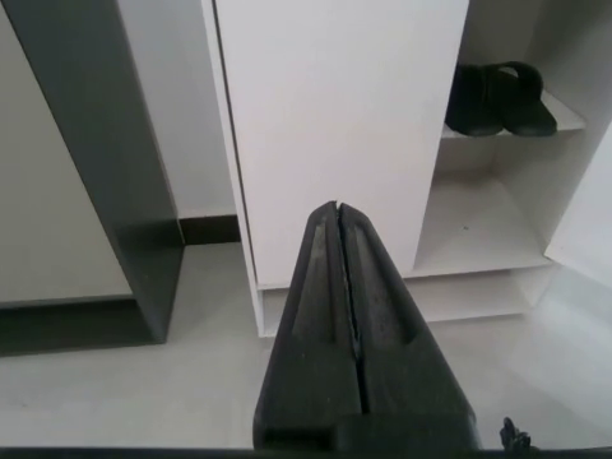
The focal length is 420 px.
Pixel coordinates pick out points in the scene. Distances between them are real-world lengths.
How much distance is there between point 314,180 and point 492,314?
0.45 metres

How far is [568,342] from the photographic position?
75.1 cm

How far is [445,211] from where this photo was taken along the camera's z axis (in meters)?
0.79

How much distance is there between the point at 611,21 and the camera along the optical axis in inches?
22.26

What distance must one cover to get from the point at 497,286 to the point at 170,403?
629 millimetres

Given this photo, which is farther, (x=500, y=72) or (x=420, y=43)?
(x=500, y=72)

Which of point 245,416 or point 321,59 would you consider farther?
point 245,416

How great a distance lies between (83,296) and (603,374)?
0.88m

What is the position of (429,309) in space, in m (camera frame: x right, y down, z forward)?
(0.229, 0.148, 0.776)

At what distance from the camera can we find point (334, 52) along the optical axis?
0.46 meters

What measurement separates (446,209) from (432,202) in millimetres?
30

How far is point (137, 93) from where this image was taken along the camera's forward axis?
717mm

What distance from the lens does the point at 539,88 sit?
2.088 feet

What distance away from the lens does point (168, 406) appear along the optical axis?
0.68m

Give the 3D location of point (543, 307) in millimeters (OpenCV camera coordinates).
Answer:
(455, 150, 796)

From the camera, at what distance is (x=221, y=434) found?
2.132 ft

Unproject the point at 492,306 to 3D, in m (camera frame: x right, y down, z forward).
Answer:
(0.348, 0.144, 0.777)

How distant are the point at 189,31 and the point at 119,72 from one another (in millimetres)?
132

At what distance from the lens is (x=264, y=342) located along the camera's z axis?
2.484ft

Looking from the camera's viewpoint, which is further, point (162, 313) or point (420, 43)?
point (162, 313)

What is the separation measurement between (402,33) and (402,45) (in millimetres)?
12
